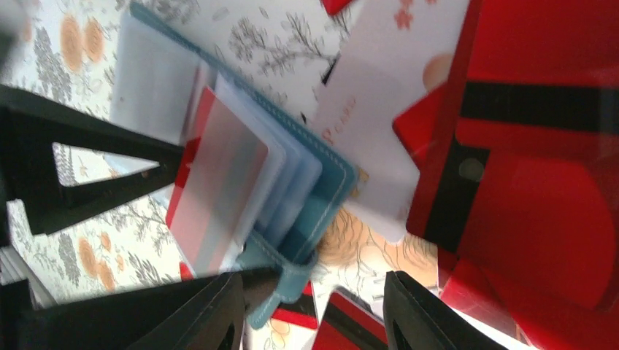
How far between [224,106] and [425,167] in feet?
0.273

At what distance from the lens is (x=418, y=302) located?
0.231ft

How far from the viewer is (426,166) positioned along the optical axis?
10.0 centimetres

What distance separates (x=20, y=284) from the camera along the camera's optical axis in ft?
0.363

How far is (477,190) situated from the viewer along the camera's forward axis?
0.092 meters

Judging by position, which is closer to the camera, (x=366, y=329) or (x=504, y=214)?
(x=504, y=214)

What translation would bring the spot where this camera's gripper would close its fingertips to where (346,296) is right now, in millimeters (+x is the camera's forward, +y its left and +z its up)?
(34, -13, -15)

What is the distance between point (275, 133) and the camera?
0.118 meters

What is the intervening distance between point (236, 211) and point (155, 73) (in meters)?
0.094

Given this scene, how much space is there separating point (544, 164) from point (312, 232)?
7.8cm

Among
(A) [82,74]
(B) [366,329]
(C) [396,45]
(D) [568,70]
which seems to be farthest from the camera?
(A) [82,74]

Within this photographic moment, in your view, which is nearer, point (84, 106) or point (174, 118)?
point (174, 118)

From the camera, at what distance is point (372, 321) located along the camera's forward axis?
12.3cm

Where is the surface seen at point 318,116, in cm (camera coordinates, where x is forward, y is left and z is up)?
(12.3, -0.3, 2.4)

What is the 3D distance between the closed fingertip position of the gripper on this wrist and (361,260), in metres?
0.032

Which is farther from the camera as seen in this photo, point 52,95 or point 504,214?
point 52,95

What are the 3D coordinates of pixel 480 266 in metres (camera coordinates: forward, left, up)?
(0.095, -0.052, -0.027)

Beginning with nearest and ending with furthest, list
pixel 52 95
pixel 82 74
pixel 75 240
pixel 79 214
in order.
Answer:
pixel 79 214
pixel 82 74
pixel 52 95
pixel 75 240

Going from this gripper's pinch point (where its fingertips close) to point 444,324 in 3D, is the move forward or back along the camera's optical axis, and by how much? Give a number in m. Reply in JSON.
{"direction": "back", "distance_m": 0.034}

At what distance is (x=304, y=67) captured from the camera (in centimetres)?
12.4

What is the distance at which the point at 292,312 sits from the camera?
149 mm

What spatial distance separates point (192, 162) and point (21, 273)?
548 millimetres

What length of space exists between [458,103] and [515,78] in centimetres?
1.5

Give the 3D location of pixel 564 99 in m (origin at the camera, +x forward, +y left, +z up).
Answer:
(0.077, -0.063, 0.019)

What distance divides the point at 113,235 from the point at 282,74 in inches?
8.58

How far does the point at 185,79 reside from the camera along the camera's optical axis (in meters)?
0.153

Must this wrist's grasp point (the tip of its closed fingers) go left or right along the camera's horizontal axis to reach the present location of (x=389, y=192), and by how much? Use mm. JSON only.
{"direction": "right", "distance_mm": 26}
